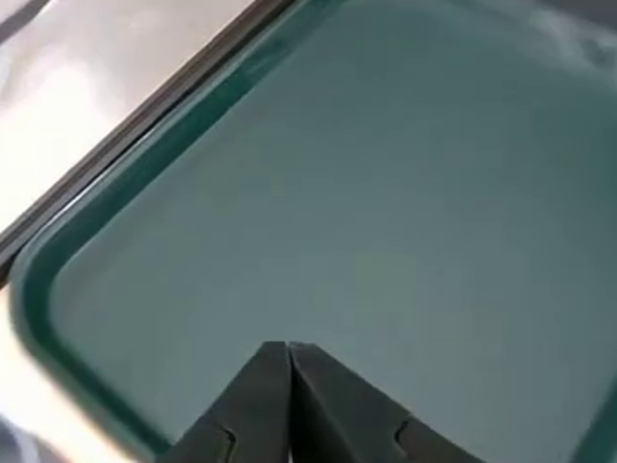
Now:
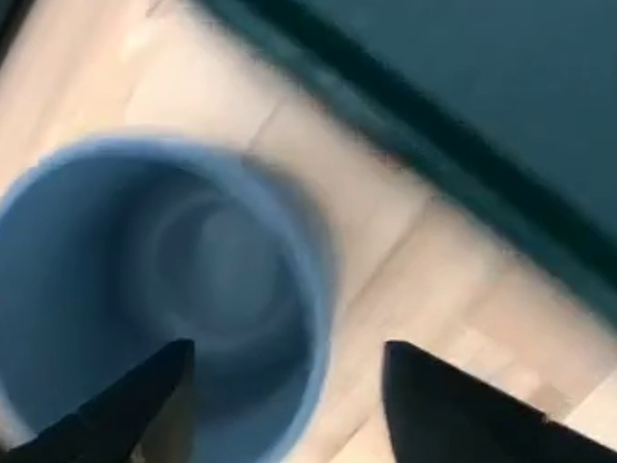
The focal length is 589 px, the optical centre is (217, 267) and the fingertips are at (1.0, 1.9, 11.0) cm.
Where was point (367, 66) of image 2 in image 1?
[101, 388]
